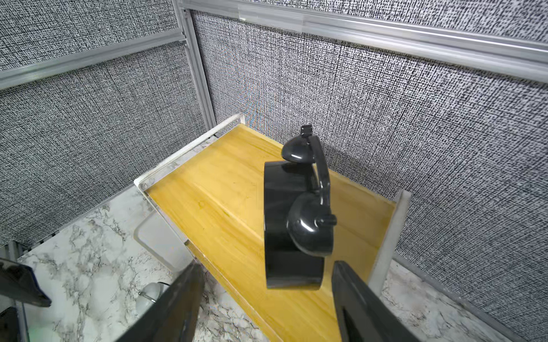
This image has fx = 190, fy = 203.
Input: What depth does the camera see the black round twin-bell alarm clock seen at <292, 213> at?
A: 132 mm
B: 290 mm
C: 60 mm
D: 638 mm
Output: A
Input: What is the depth value of the point at <356, 141>?
A: 482 mm
B: 279 mm
Output: A
Input: For the point at <126, 73> and the point at <204, 115>, whose distance to the camera is larger?
A: the point at <204, 115>
B: the point at <126, 73>
Output: A
Input: If you measured straight from the black round twin-bell alarm clock seen at <292, 213> to the point at <204, 115> with a ruler, what would you get?
A: 857 mm
B: 3209 mm
C: 1658 mm
D: 6211 mm
Output: A
Input: From this vantage point, how far off is the point at <298, 223>?
A: 555 mm
B: 1168 mm
C: 125 mm
D: 264 mm
Output: C
Input: How far away from the viewer does the point at <285, 272> sit?
A: 85 mm
B: 141 mm
Output: B
Input: How far is the point at <494, 74> from where the picture was taken?
A: 271 mm
B: 2533 mm
C: 571 mm
D: 1203 mm
Output: A
Input: If I'm looking through this camera, how far away is the point at <362, 320>?
A: 129 mm
B: 68 mm
Output: B
